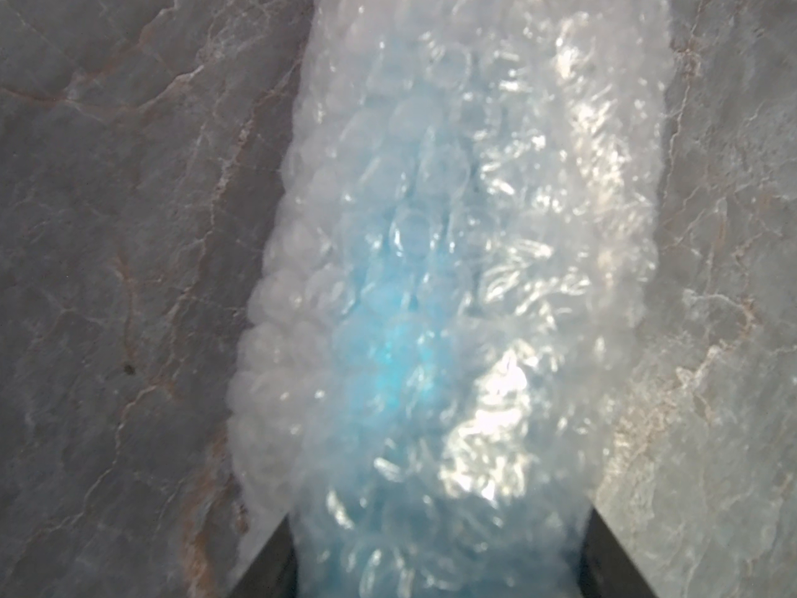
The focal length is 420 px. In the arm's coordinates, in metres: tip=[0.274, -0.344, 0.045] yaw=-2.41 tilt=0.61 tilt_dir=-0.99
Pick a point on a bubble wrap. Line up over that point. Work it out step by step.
Bubble wrap: pixel (532, 206)
Spot straight below the gripper: (415, 478)
Offset right in the picture: about 0.012 m
Offset up in the picture: about 0.057 m
Picture right, in the arm's axes = (cos(yaw), sin(yaw)) = (cos(-2.41), sin(-2.41)) = (-0.744, -0.668)
Picture up, in the arm's axes = (-sin(yaw), cos(yaw)) = (0.668, -0.744)
Move = offset right * picture right + offset up * picture up = 0.012 * (-0.744, -0.668) + 0.057 * (0.668, -0.744) = (0.029, -0.050) m
Goal = tip + move = (0.274, -0.344) + (0.029, -0.050) = (0.303, -0.394) m
Distance to move = sqrt(0.029^2 + (-0.050)^2) = 0.058 m
Lined up to begin with (within 0.02 m)? 0.058 >= 0.02, so no
